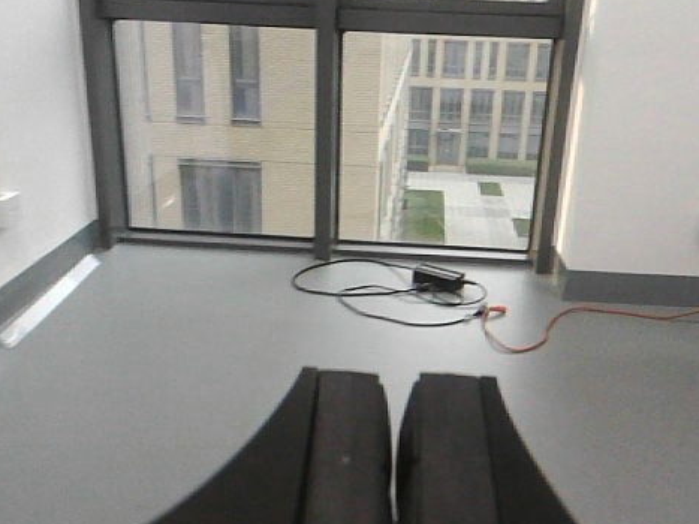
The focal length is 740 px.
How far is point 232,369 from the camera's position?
204.3 centimetres

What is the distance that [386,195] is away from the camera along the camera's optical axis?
2.875 metres

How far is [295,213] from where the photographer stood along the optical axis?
285.1cm

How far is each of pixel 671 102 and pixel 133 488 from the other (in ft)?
6.481

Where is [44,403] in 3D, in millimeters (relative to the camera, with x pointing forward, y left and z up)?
(1843, 741, -344)

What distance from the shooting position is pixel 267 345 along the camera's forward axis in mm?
2178

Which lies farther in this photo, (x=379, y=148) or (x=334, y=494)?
(x=379, y=148)

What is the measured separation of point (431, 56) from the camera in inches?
105.18

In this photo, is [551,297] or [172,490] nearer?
[172,490]

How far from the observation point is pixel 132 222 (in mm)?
2936

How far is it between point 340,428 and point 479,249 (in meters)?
2.807

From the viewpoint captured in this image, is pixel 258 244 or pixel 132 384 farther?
pixel 258 244

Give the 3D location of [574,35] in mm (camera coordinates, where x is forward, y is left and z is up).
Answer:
(2490, -758, 767)

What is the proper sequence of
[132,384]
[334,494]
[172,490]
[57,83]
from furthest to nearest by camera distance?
[57,83] → [132,384] → [172,490] → [334,494]

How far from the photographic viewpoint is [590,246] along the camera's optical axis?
8.410 ft

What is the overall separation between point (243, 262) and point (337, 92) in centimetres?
70.8

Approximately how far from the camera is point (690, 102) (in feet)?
7.845

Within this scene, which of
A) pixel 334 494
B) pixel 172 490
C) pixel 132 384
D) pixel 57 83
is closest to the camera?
pixel 334 494

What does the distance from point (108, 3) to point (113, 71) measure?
0.772ft

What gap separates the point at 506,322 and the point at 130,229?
1489mm

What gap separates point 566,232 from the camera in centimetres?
260.9

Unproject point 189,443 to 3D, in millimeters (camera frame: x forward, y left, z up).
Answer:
(1696, 361, -412)

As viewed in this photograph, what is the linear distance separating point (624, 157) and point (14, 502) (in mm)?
2028
